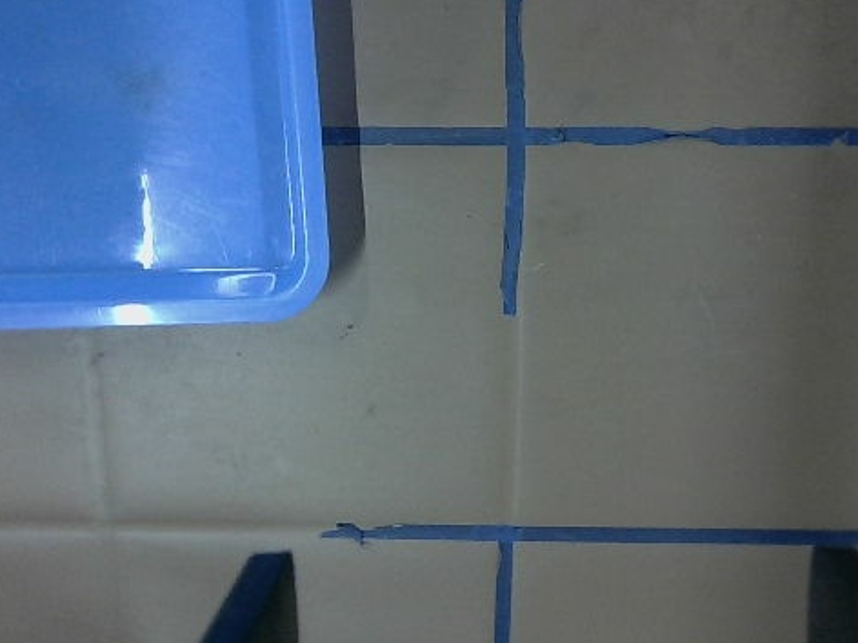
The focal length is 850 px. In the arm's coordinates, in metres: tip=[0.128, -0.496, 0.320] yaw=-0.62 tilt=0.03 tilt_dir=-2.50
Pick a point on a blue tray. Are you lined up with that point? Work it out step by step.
Blue tray: at (111, 162)
Where the gripper would land: (513, 285)
Error right in the picture ≈ -0.223 m
Error up in the picture ≈ 0.074 m
Picture right, in the arm's axes = (cos(yaw), sin(yaw)) = (cos(-0.62), sin(-0.62)) = (0.814, -0.581)
Picture up, in the arm's axes = (-sin(yaw), cos(yaw)) = (0.581, 0.814)
Move = error right × picture right + error up × picture up = -0.223 × (0.814, -0.581) + 0.074 × (0.581, 0.814) = (-0.139, 0.190) m
Target = tip + move = (0.128, -0.496) + (-0.139, 0.190) = (-0.011, -0.306) m
Distance to move = √((-0.139)² + 0.190²) = 0.235 m
Lined up (within 0.02 m)? 0.235 ≥ 0.02, so no
